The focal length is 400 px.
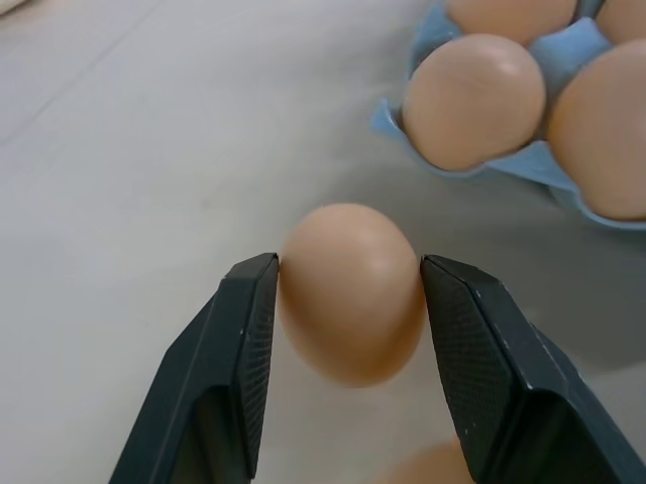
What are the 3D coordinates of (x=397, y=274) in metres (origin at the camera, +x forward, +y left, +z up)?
(0.093, -0.017, -0.007)

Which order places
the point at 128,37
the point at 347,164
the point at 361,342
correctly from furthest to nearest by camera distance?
1. the point at 128,37
2. the point at 347,164
3. the point at 361,342

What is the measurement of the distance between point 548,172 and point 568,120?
0.015m

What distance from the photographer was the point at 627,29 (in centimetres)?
11.9

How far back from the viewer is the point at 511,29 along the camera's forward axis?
12.5cm

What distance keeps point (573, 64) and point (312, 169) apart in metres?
0.092

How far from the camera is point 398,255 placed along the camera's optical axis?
0.316 ft

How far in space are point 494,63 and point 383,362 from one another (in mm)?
83

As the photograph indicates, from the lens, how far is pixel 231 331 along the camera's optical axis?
6.7cm

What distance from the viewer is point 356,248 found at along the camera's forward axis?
3.70 inches

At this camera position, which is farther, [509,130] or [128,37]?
[128,37]

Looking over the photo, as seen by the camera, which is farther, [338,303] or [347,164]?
[347,164]

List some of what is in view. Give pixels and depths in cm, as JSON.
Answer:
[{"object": "loose egg", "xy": [352, 292], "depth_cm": 9.0}]

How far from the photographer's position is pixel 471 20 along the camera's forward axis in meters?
0.130

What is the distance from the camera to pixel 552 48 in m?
0.117

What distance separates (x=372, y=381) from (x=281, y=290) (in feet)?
0.103

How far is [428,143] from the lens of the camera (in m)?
0.114

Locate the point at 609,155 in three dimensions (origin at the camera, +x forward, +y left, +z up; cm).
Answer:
(9.5, -6.9, 2.1)
